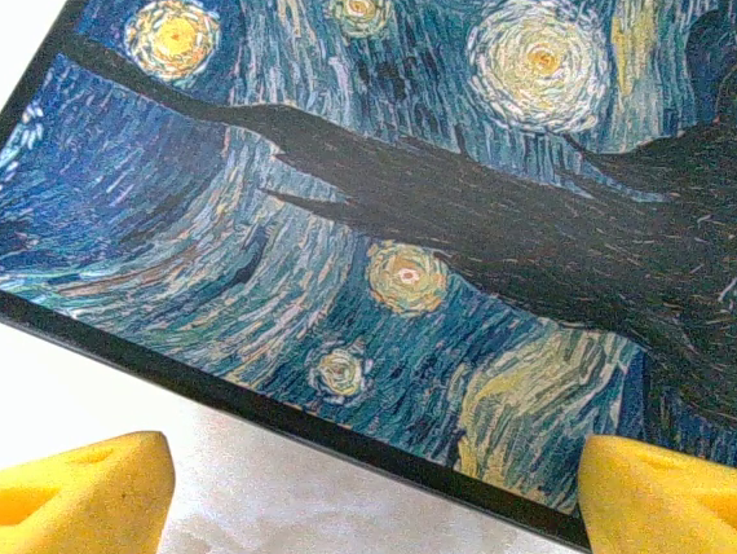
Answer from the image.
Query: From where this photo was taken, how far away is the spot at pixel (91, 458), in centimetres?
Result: 8.1 cm
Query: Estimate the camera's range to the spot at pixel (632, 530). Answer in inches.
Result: 3.0 in
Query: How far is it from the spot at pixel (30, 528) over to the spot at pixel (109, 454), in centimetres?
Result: 2.0 cm
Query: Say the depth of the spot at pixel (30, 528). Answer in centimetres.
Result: 6.0 cm
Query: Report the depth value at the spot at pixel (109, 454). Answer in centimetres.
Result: 8.1 cm
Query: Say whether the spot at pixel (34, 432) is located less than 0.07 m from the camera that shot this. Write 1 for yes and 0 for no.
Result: 0
